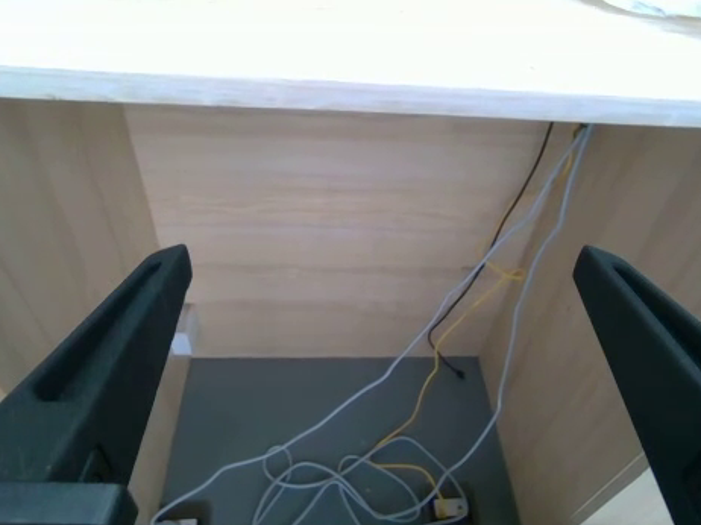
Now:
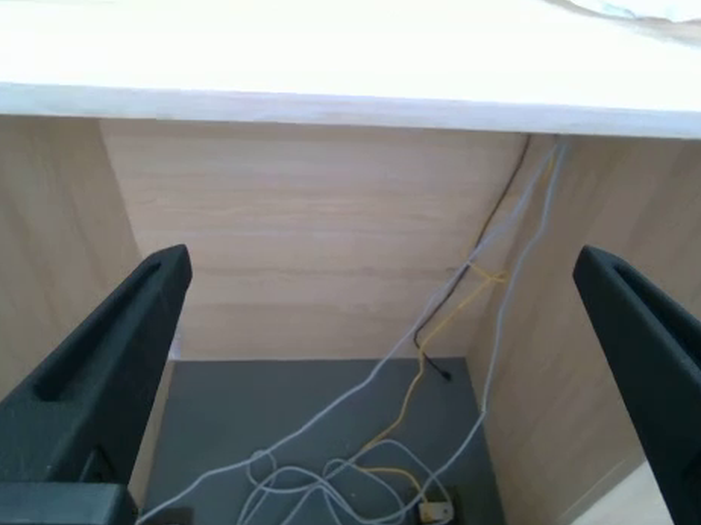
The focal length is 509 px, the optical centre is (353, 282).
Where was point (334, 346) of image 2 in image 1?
[349, 344]
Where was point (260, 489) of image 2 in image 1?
[276, 484]
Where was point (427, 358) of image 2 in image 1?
[441, 357]
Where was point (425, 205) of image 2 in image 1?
[443, 203]
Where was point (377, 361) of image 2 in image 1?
[392, 360]
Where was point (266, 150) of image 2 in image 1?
[288, 148]
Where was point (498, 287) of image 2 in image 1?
[513, 286]
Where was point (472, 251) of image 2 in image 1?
[488, 249]
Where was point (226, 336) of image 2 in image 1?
[243, 332]
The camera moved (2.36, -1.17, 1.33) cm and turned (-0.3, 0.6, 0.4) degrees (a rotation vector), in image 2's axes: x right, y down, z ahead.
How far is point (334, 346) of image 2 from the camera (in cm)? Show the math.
Match in image 1: (349, 344)
Lens distortion: small
With the camera's turn undone = (349, 344) rotated by (0.3, -0.6, -0.4) degrees = (344, 341)
Shift in x = 344 − 334 = 10 px
Pixels from centre = 344 − 353 = -9 px
Depth = (focal length × move right − pixels from centre × move ahead) / shift = (509 × 2.36 − (-9) × 1.33) / 10 = (1201.24 − (-11.97)) / 10 = 1213.21 / 10 = 121.3 cm
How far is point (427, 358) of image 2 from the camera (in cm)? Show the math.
Match in image 1: (441, 357)
Lens distortion: small
With the camera's turn undone = (441, 357) rotated by (0.3, -0.6, -0.4) degrees = (436, 354)
Shift in x = 436 − 427 = 9 px, too small to triangulate
Depth ≈ 126.3 cm
